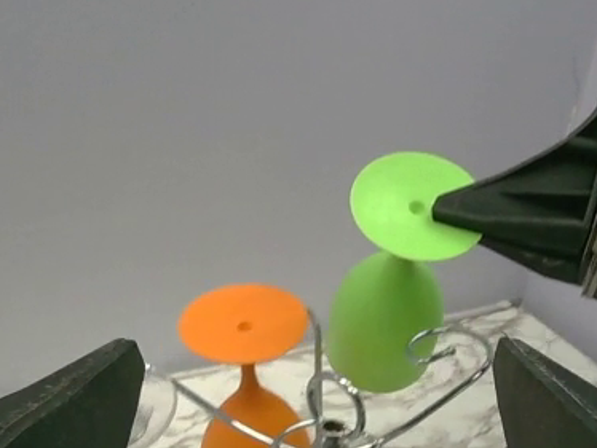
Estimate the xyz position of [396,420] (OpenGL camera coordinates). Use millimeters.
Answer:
(126, -252, -781)

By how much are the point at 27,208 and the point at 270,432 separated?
0.420 meters

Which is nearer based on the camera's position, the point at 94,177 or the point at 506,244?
the point at 506,244

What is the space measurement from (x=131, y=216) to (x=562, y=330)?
73.9 cm

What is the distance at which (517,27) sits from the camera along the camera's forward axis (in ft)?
2.766

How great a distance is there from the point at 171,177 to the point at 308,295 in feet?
0.896

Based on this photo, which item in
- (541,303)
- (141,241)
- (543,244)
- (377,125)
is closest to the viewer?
(543,244)

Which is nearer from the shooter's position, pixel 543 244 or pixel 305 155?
pixel 543 244

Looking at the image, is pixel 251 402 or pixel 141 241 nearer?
pixel 251 402

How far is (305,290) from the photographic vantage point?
881 millimetres

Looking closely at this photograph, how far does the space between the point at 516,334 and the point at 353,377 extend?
0.665 m

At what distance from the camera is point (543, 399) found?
0.109 metres

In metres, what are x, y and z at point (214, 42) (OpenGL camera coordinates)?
(-0.086, 0.189, -0.678)

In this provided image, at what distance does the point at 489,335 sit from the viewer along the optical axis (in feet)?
3.222

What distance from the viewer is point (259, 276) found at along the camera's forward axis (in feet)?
2.745

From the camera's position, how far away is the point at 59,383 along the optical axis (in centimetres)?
11.5

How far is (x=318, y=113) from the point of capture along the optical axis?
76.9 cm

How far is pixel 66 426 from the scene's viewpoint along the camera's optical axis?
110 millimetres

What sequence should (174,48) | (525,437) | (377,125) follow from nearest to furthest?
1. (525,437)
2. (174,48)
3. (377,125)

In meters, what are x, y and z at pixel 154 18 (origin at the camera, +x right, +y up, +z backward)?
(-0.141, 0.201, -0.643)

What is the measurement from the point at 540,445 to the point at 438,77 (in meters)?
0.760

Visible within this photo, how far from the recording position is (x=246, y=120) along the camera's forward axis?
0.733 meters

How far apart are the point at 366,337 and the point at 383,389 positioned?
0.150ft
